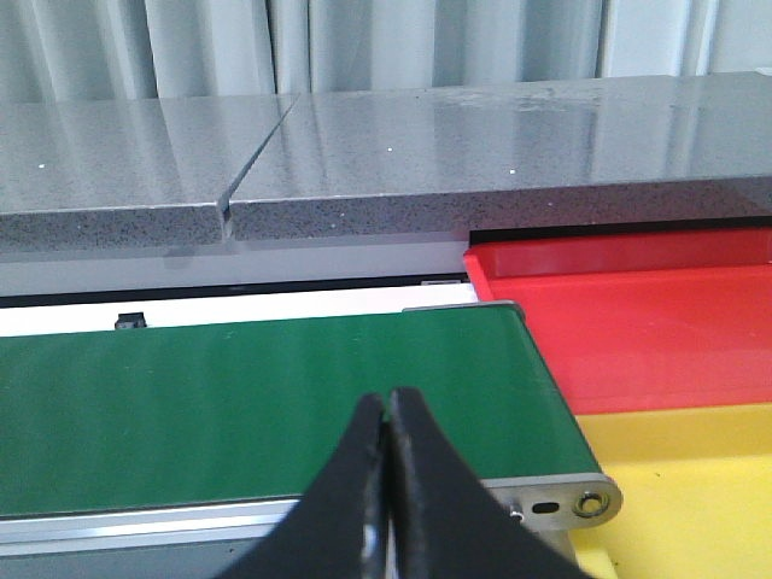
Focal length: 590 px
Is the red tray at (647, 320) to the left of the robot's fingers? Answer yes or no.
no

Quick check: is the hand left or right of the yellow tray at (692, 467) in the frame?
left

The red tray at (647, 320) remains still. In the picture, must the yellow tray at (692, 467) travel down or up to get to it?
up

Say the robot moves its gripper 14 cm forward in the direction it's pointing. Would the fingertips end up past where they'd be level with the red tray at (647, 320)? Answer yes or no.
no

